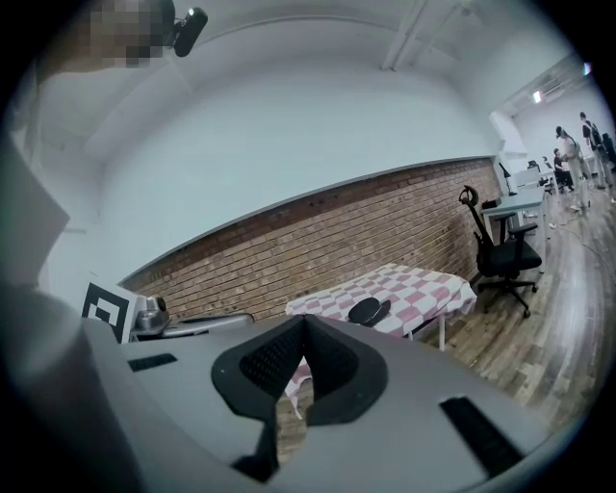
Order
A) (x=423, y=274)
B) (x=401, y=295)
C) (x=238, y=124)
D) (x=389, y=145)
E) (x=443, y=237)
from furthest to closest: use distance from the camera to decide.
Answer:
1. (x=443, y=237)
2. (x=389, y=145)
3. (x=238, y=124)
4. (x=423, y=274)
5. (x=401, y=295)

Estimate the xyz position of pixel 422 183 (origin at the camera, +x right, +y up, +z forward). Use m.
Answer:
(1.023, 0.558, 1.065)

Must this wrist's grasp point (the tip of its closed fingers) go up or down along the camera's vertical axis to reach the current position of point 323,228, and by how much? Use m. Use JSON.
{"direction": "up", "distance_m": 0.169}

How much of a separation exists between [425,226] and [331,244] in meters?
0.87

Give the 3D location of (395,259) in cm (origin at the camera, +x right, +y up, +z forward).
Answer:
(67.5, -11.4, 104.2)

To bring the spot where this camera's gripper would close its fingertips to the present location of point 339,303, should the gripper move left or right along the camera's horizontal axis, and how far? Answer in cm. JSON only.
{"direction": "right", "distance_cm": 16.9}

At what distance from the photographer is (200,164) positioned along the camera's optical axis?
82.6cm

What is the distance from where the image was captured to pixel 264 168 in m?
0.86

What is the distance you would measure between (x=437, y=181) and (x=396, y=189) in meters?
0.56

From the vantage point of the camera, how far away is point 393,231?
1.04m

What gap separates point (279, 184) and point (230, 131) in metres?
0.60

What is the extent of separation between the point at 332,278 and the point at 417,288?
0.57 metres

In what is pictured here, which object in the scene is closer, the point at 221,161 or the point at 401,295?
the point at 401,295

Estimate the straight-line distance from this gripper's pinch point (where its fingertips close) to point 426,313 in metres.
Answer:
0.58

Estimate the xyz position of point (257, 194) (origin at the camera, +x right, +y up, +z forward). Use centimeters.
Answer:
(-32.7, 32.4, 86.6)

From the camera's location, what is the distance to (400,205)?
1052 millimetres

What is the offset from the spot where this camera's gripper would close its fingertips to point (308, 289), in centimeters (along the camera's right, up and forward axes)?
(0.3, -26.4, 90.6)

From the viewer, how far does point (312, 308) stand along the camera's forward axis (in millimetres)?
789

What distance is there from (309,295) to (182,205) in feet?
3.70

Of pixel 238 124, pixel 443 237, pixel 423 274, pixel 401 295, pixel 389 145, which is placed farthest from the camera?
pixel 443 237

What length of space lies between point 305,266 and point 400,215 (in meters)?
0.86

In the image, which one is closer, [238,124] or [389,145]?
[238,124]

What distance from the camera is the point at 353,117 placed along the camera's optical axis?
898mm

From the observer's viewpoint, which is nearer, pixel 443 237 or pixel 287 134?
pixel 287 134

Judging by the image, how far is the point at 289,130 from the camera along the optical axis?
0.87m

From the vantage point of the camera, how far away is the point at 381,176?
1047 millimetres

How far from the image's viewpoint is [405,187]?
1.06 m
